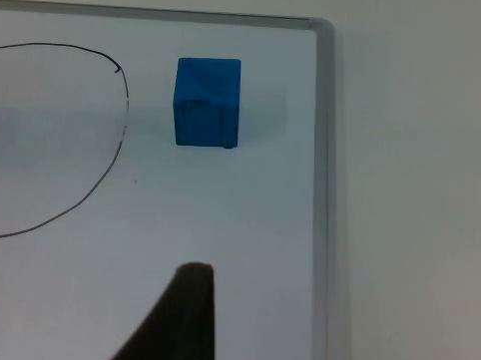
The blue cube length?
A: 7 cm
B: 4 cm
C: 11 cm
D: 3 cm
A
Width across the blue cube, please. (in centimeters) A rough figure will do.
5 cm
